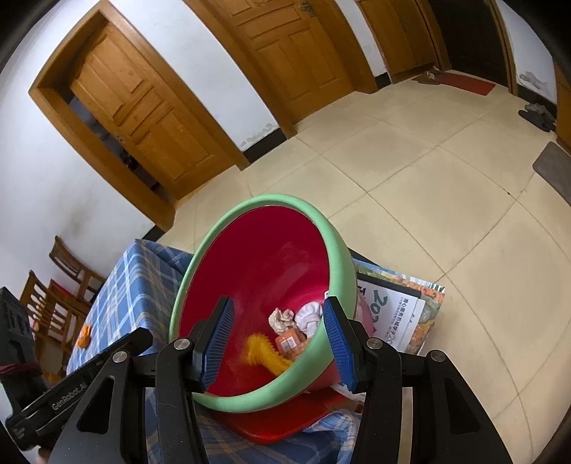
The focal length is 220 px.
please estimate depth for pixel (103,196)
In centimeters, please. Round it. 140 centimeters
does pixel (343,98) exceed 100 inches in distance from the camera no
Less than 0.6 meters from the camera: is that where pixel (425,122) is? no
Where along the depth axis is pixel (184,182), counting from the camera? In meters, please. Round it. 1.93 meters
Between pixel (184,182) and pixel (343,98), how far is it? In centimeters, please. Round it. 170 centimeters
